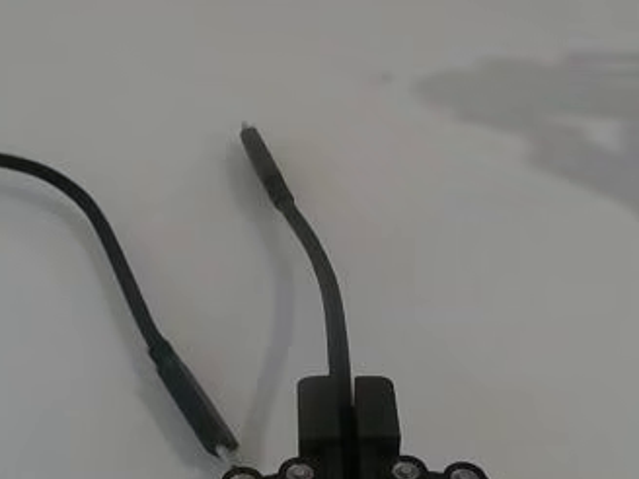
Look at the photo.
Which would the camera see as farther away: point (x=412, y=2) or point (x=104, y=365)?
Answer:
point (x=412, y=2)
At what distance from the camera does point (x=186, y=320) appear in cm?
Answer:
23.0
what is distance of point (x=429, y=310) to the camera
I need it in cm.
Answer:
22.8
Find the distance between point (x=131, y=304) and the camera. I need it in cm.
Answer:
22.9
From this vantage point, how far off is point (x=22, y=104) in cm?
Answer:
30.7
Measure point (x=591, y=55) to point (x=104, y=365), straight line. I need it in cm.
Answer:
22.8
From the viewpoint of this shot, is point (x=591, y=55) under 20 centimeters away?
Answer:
No.
